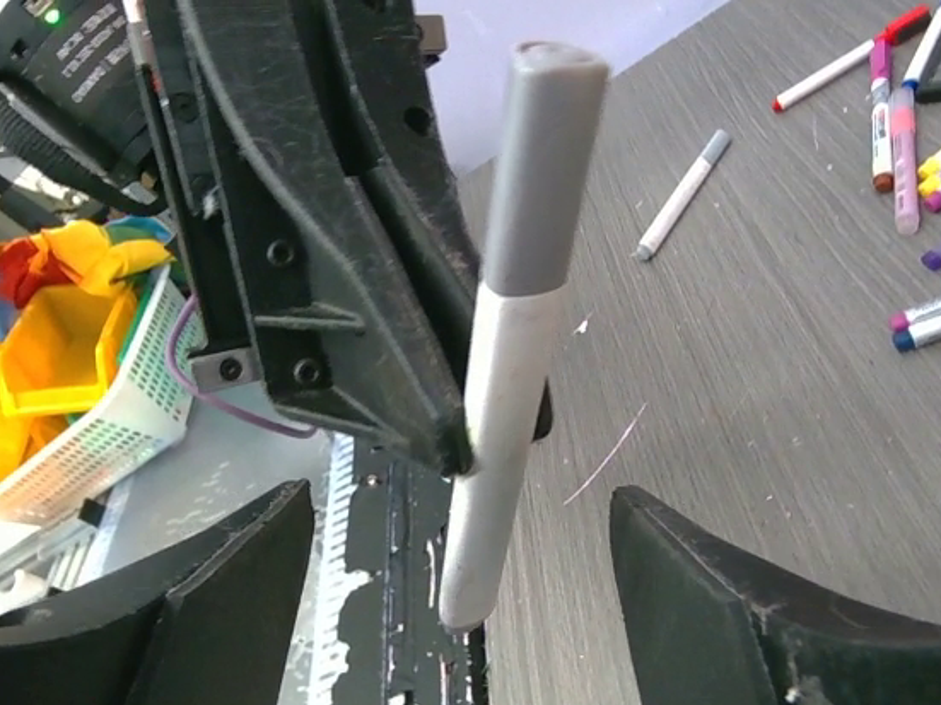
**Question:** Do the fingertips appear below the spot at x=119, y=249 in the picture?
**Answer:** yes

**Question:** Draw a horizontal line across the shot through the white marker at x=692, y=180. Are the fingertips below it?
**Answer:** yes

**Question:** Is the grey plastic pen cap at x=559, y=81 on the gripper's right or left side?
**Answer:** right

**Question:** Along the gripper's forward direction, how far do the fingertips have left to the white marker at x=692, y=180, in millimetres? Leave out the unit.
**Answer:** 370

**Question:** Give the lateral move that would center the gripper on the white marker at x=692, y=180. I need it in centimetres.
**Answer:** right: 17

